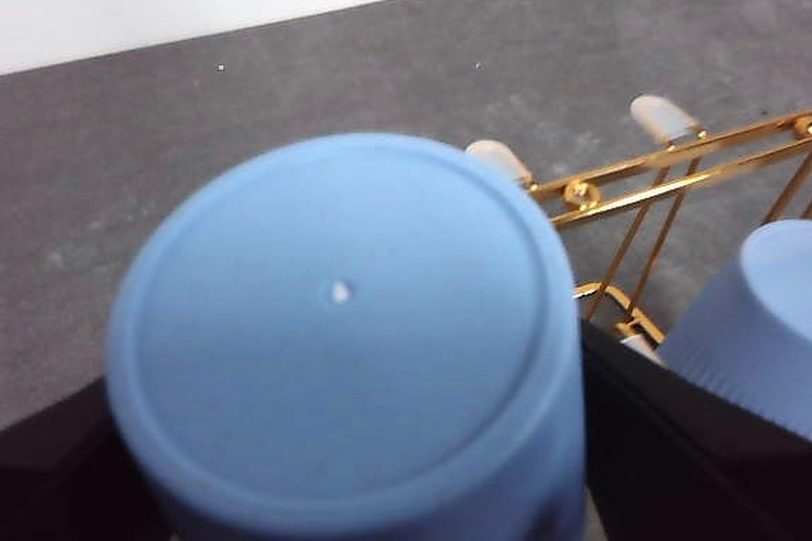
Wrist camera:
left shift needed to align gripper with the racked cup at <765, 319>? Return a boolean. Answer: False
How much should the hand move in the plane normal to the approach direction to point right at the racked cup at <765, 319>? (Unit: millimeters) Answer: Right by 123 mm, down by 38 mm
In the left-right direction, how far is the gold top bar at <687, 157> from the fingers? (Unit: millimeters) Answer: Right by 113 mm
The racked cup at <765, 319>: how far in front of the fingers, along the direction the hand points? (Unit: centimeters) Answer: 7 cm
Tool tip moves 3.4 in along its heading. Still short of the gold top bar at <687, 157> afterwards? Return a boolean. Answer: True
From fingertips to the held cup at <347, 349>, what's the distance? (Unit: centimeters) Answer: 5 cm
